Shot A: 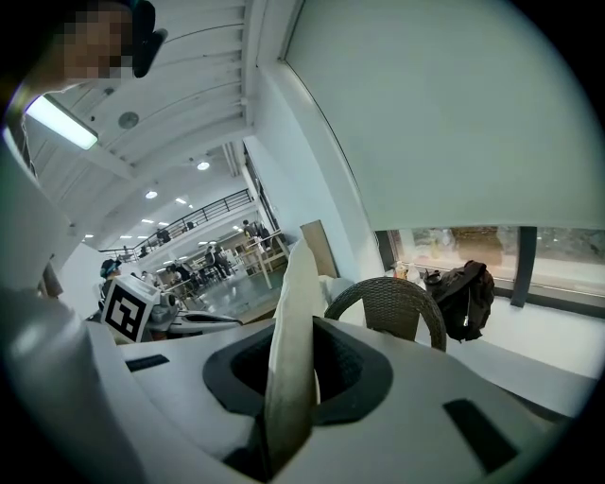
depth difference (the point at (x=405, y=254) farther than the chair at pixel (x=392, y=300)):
0.59m
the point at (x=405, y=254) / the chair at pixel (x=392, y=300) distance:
0.82m
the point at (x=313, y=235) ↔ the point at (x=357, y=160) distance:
0.89m
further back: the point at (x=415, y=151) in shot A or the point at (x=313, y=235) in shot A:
the point at (x=313, y=235) in shot A
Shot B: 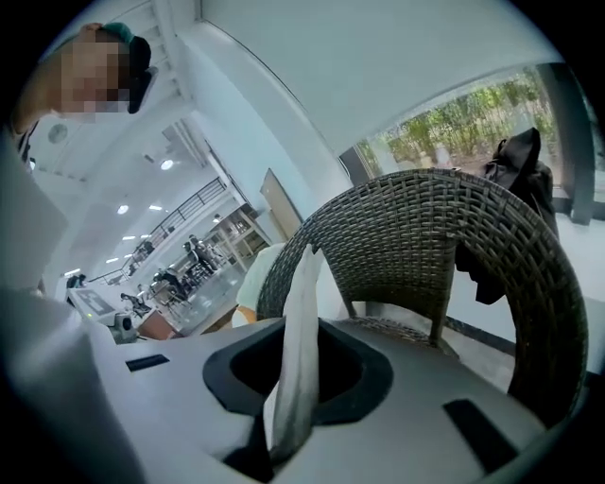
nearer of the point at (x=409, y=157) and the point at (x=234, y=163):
the point at (x=409, y=157)
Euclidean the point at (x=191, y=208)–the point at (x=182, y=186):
1.06m
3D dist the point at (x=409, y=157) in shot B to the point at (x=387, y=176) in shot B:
0.83m
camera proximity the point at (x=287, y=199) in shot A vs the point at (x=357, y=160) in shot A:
the point at (x=357, y=160) in shot A
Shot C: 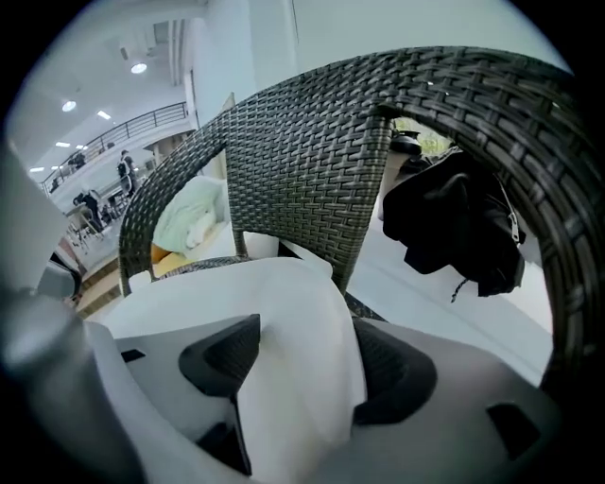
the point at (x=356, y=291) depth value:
0.49m
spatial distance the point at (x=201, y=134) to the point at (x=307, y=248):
0.32m
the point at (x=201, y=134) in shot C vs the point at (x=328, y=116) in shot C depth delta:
0.09m
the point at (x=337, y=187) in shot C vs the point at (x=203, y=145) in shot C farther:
the point at (x=203, y=145) in shot C
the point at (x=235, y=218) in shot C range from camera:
0.27m
